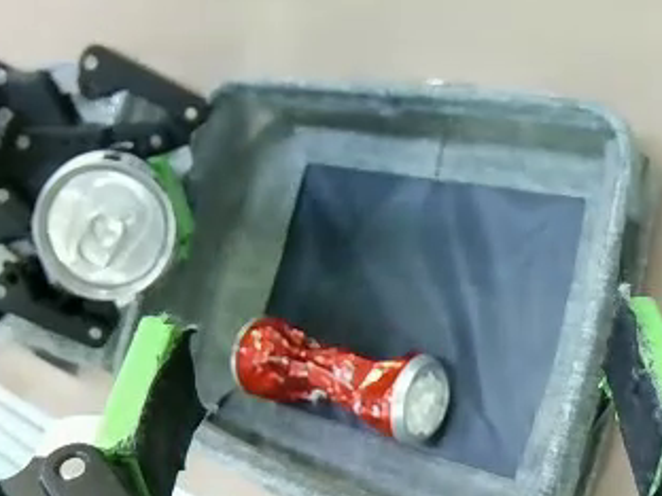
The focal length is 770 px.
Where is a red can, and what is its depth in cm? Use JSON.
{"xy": [332, 378], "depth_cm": 42.0}
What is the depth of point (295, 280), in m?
0.507
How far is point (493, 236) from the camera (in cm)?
44.6
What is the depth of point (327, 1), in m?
0.588
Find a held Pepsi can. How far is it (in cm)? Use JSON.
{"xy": [105, 223], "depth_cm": 28.9}
